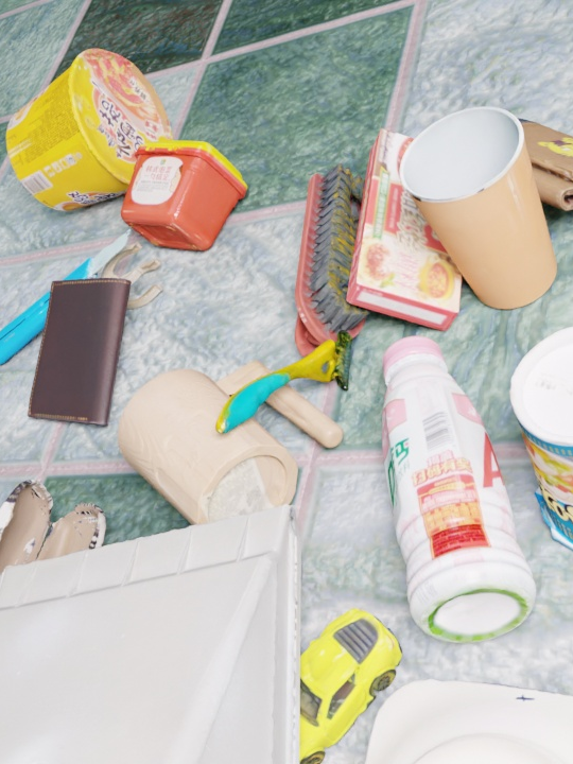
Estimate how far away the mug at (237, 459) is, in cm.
66.5
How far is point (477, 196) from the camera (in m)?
0.59
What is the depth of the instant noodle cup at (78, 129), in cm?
94.0
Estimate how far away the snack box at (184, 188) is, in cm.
85.5
